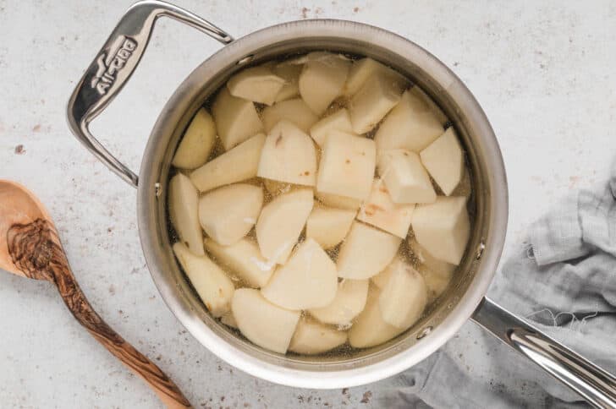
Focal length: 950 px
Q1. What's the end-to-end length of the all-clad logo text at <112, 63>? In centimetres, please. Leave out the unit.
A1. 3.4

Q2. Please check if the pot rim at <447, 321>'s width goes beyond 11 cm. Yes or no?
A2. Yes

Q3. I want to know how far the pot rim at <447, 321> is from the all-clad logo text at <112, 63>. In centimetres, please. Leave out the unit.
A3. 24.0

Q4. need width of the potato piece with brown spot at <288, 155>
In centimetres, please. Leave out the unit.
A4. 3.7

